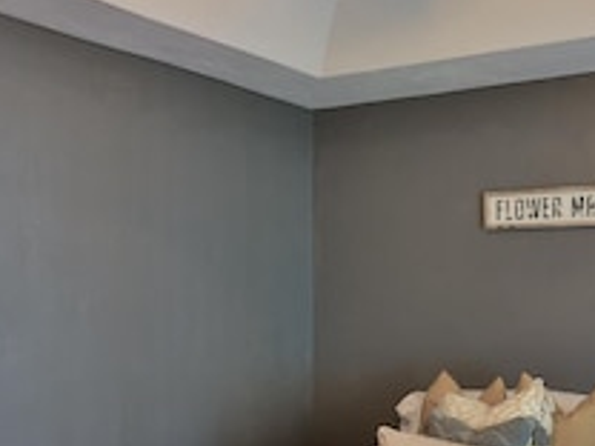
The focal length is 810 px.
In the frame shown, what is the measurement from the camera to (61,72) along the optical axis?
3.15 meters

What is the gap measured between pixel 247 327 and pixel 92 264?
951 millimetres

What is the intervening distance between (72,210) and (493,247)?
1885 mm

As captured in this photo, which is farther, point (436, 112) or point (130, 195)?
point (436, 112)

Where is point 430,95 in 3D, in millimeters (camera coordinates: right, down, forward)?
(676, -625, 3993)

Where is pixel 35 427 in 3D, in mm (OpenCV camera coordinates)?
(-931, 748, 2994)

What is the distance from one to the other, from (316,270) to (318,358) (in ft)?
1.56

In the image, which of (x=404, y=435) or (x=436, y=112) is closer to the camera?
(x=404, y=435)

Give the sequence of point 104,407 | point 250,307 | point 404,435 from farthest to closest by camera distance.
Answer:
point 250,307, point 104,407, point 404,435

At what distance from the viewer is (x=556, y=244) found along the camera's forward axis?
359 cm

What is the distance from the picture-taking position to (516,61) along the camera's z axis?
3.39 meters

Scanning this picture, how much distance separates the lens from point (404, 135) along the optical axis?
4083 millimetres

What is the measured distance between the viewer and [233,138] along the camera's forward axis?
389cm

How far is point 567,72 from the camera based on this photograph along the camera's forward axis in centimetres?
354

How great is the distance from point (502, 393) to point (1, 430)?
185 cm

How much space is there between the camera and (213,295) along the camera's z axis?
3.74 metres

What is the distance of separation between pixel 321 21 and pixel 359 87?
1.28ft

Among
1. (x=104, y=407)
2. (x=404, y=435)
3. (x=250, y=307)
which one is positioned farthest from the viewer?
(x=250, y=307)

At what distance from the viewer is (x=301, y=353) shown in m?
4.25

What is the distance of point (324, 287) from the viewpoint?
4299mm

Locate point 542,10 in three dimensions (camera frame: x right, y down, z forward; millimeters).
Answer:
(969, -830, 3125)

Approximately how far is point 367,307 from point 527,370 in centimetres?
91

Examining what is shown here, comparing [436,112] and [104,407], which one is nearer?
[104,407]
